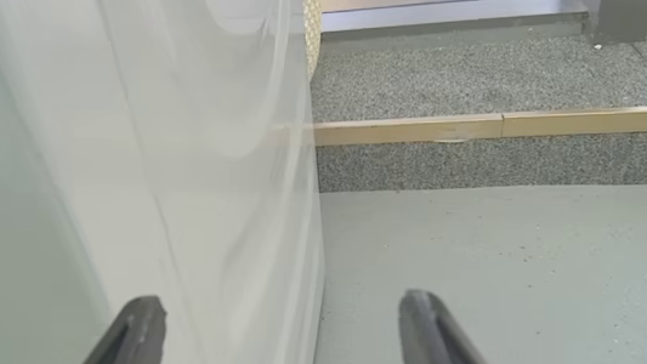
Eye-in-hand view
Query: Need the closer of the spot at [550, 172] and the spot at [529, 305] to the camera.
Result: The spot at [529, 305], it seems.
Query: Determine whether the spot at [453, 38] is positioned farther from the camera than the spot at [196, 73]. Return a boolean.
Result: true
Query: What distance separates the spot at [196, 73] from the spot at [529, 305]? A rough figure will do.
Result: The distance is about 57 cm.
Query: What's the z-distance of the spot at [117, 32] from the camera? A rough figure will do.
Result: Looks like 19 cm.
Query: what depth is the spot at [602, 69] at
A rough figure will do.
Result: 95 cm, roughly.
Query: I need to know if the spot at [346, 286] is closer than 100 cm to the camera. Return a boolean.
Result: true
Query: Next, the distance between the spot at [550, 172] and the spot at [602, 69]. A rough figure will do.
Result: My estimate is 19 cm.
